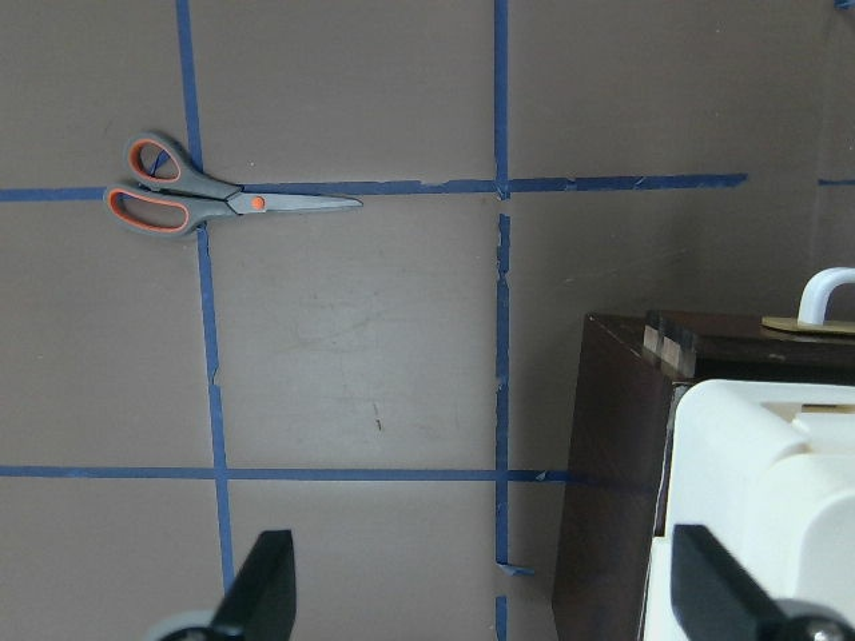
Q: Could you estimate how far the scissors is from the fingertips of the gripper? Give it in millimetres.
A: 419mm
